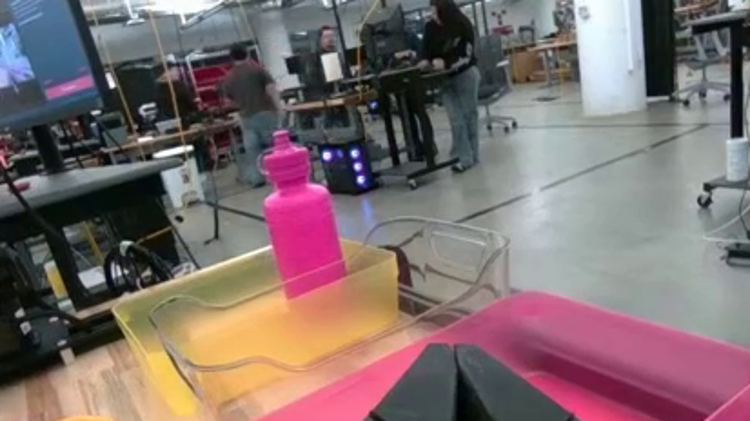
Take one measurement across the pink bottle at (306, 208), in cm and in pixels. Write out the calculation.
Real size ≈ 7.3 cm
Edge pixels: (265, 219), (332, 202)
Apparent size = √((332 − 265)² + (219 − 202)²) = 69 px
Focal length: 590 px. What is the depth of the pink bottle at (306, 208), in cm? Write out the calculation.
Depth = focal length × real size ÷ apparent size = 590 × 7.3 ÷ 69 = 62.4 cm
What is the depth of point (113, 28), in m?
5.37
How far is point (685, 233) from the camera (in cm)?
304.4
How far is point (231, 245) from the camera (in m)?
4.45
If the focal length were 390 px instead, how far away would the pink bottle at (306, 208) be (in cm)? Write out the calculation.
Depth = focal length × real size ÷ apparent size = 390 × 7.3 ÷ 69 = 41.3 cm
